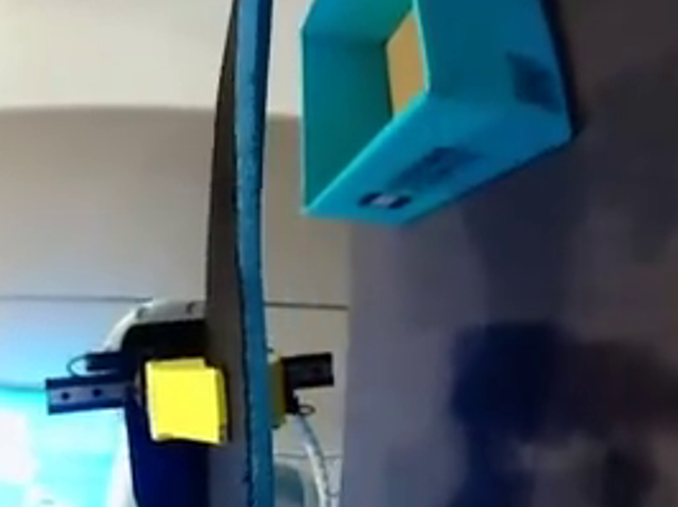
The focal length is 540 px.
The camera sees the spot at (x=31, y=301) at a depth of 67.0 in.
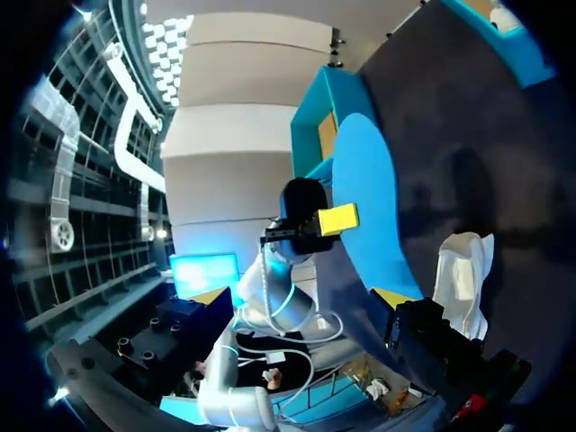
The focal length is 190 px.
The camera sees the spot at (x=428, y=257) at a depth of 13.5 in.
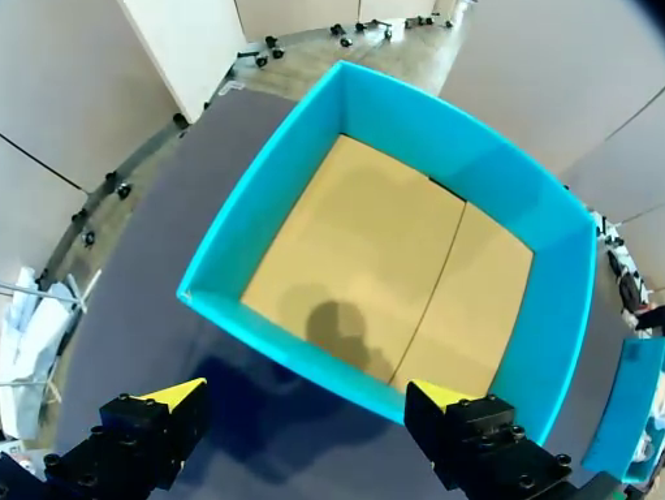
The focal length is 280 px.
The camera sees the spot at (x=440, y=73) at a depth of 62.3 in.
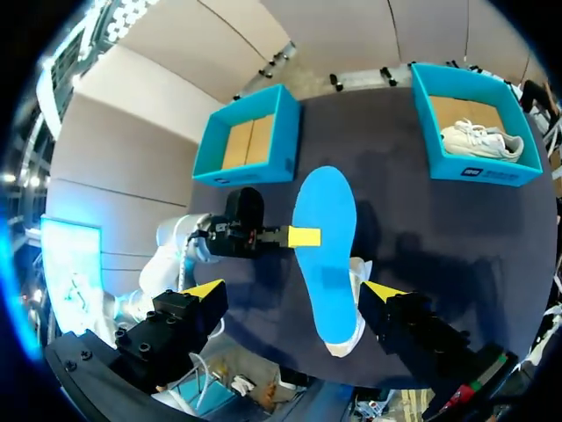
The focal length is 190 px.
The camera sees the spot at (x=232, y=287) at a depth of 25.1 in.
